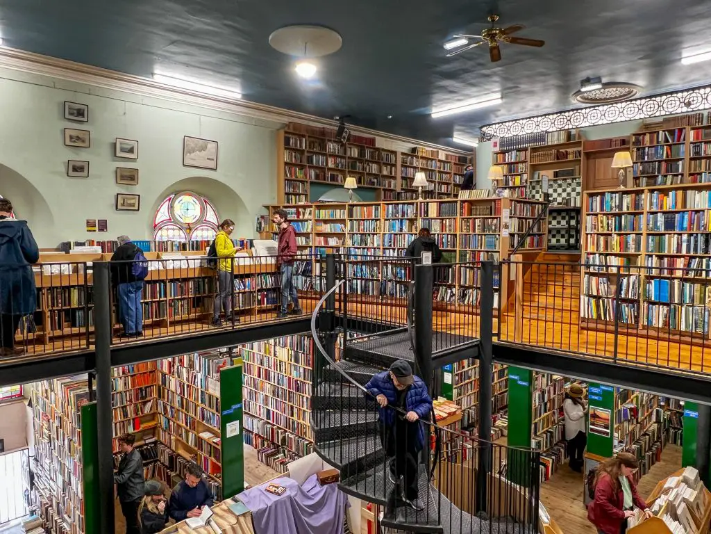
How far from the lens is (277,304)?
7801 mm

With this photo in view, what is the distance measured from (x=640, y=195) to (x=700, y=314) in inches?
69.2

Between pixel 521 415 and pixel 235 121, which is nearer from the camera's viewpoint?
pixel 521 415

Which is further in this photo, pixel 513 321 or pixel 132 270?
pixel 513 321

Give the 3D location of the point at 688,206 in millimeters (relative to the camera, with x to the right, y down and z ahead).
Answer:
(4276, -771, 6230)

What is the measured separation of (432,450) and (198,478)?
9.15 feet

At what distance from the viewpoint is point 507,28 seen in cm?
544

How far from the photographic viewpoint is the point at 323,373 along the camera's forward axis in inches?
198

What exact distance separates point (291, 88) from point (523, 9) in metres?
4.30

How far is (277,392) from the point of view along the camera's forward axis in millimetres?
8430

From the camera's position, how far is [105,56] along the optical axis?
23.4 feet

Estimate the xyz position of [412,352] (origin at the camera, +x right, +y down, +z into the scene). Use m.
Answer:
(0.60, 0.91, 5.12)

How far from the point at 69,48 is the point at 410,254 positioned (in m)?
5.76

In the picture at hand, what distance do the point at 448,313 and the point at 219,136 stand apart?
217 inches

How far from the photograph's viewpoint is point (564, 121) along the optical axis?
10.9 m

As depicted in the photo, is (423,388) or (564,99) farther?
(564,99)

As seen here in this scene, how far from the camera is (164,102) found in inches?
340

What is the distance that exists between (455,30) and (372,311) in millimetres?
4123

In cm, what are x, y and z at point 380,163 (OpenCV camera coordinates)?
(61, -258, 1205)

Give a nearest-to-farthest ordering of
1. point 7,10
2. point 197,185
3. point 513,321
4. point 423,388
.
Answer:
point 423,388 → point 7,10 → point 513,321 → point 197,185

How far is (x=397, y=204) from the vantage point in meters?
9.02

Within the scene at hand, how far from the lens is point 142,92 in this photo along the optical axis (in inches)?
328

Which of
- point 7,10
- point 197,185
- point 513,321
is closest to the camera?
point 7,10
